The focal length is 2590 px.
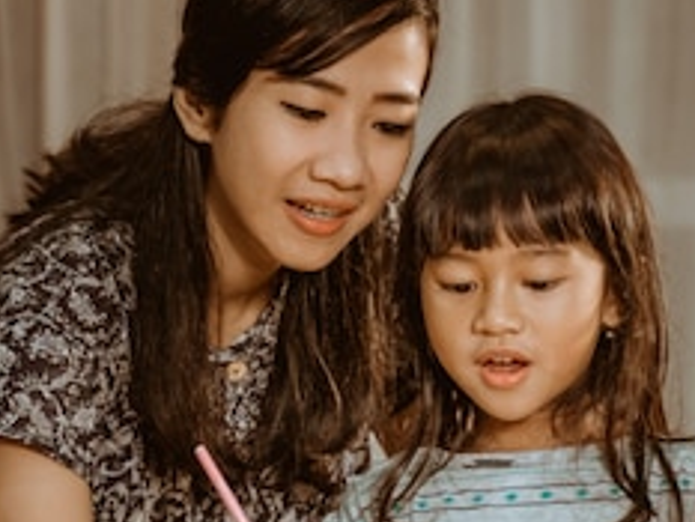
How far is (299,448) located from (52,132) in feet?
6.81

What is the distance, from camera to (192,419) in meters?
1.94

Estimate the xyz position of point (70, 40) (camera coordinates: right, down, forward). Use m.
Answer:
(-0.43, -0.34, 3.98)

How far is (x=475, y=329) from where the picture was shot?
1.91 m

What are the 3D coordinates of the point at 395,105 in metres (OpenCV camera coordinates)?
(0.03, -0.11, 1.90)

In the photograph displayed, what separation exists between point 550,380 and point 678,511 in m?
0.13

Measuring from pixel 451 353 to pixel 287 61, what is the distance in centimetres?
25

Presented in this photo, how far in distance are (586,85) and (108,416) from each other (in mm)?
1874

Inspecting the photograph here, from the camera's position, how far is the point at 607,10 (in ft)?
12.1

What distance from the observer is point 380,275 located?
2.02 metres

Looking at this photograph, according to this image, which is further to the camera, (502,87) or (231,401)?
(502,87)

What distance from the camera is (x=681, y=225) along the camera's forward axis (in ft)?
12.0

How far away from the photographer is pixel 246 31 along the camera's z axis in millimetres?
1878

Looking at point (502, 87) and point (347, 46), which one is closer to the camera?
point (347, 46)

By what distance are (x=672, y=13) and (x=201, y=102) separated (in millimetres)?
1819

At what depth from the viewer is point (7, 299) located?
6.32ft

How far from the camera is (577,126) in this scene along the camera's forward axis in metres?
1.95

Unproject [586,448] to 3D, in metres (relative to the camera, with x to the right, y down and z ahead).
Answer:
(0.18, 0.14, 1.93)

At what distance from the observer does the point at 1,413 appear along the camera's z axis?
1.87 meters

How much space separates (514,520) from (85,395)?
13.0 inches
